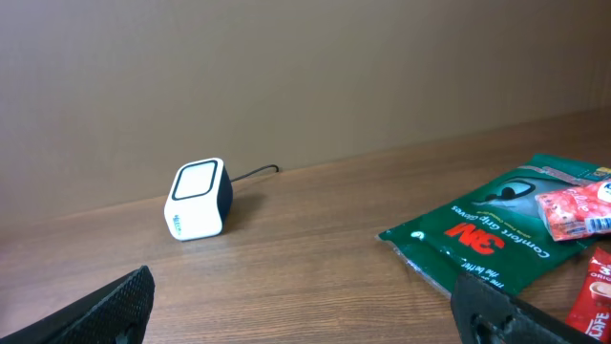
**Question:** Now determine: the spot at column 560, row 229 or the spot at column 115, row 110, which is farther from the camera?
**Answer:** My answer is the spot at column 115, row 110.

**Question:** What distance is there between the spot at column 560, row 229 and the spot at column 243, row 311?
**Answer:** Close to 332 millimeters.

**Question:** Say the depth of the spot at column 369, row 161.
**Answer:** Roughly 592 millimeters from the viewpoint.

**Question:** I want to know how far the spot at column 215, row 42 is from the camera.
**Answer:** The spot at column 215, row 42 sits about 544 millimeters away.

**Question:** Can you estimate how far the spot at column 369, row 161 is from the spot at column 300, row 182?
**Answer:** I'd say 139 millimeters.

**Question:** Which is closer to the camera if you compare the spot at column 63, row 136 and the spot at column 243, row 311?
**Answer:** That would be the spot at column 243, row 311.

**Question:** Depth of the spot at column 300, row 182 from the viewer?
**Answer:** Approximately 585 millimeters.

